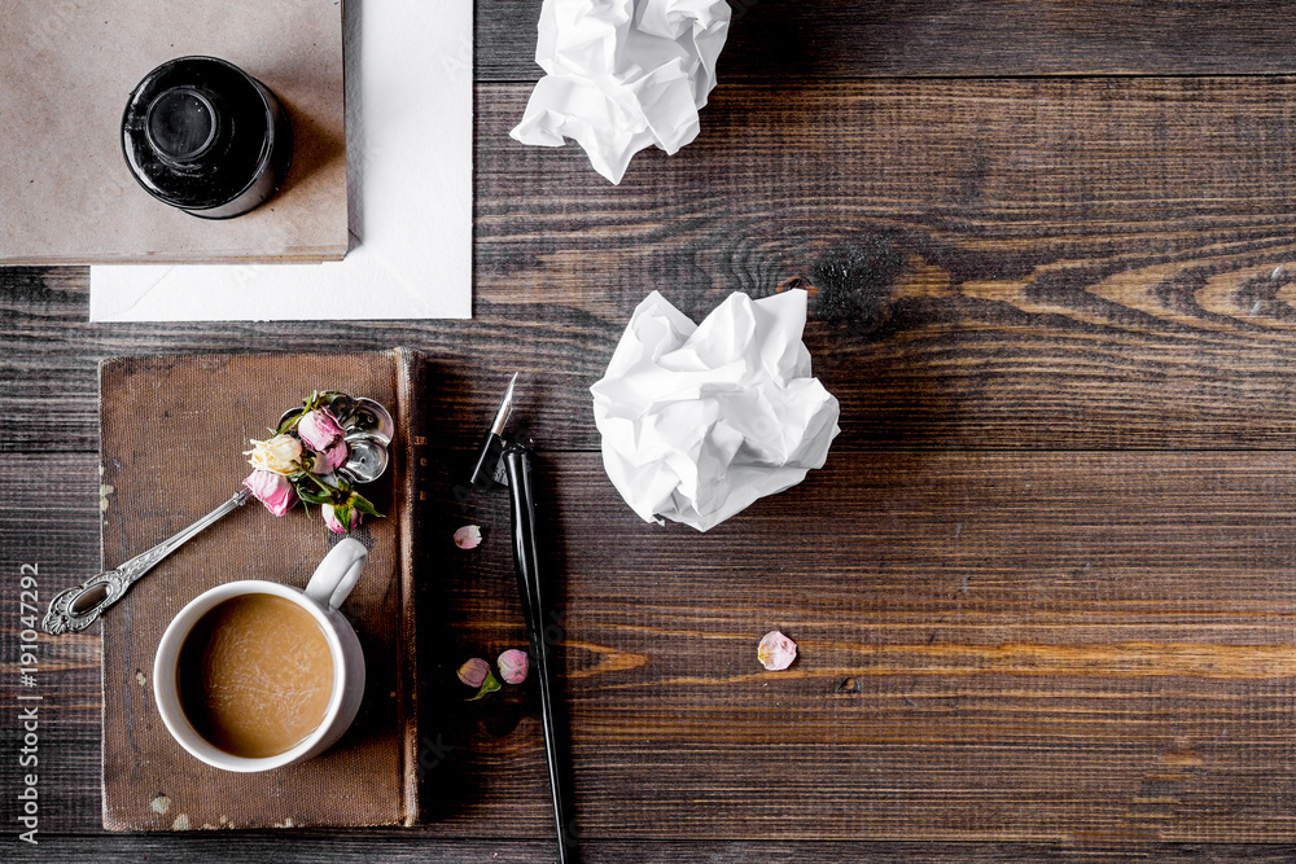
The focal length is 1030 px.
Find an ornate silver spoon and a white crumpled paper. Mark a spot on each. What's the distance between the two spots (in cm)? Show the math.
Ornate silver spoon: pixel (115, 583), depth ~ 42.0 cm
White crumpled paper: pixel (712, 407), depth ~ 39.7 cm
Offset across the image ~ 25.3 cm
Depth offset = 42.0 - 39.7 = 2.3 cm
Straight-line distance = sqrt(offset across the image**2 + depth offset**2) = sqrt(25.3**2 + 2.3**2) = 25.4 cm
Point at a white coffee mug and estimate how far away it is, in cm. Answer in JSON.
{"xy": [335, 634], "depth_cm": 38.2}
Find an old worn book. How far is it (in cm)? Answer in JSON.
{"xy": [182, 486], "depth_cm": 42.5}
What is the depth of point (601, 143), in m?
0.417
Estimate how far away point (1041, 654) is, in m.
0.437
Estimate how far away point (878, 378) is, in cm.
43.9
